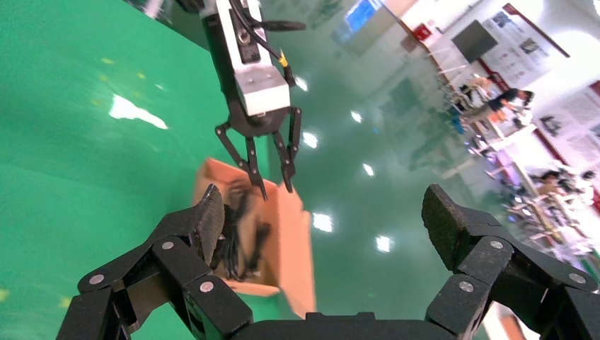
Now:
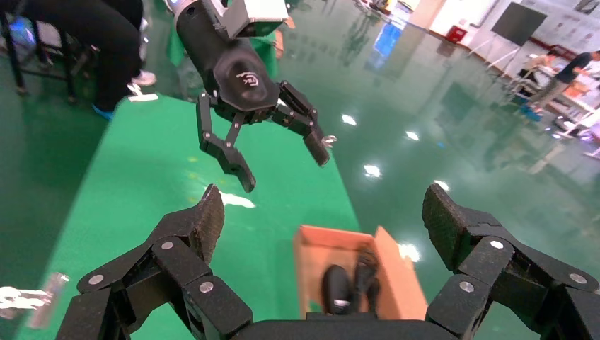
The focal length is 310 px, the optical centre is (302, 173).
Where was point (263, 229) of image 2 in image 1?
[169, 153]
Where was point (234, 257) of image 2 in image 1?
[129, 172]
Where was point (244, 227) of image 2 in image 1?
[149, 146]
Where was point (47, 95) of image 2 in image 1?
out of view
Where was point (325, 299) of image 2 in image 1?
hidden
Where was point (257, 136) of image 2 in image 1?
[190, 61]
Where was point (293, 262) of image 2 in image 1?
[192, 191]
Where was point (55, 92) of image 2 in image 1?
out of view
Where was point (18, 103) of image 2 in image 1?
out of view
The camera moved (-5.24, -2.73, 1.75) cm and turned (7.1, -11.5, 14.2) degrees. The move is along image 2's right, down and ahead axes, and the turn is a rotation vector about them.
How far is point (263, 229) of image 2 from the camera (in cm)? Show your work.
Same point in image 1: (169, 153)
Lens distortion: small
Corrected for the turn = (169, 153) rotated by (-7.1, 11.5, -14.2) degrees = (240, 215)
Parallax in x = 240 - 263 = -23 px
Pixels from centre = 240 - 302 = -62 px
Depth = (focal length * move right - pixels from centre * move ahead) / parallax = (310 * (-5.24) - (-62) * 1.75) / (-23) = (-1624.4 - (-108.5)) / (-23) = -1515.9 / (-23) = 65.9 cm
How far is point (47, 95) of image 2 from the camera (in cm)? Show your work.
Same point in image 1: out of view, so can't triangulate
Depth by eye ≈ 187.3 cm
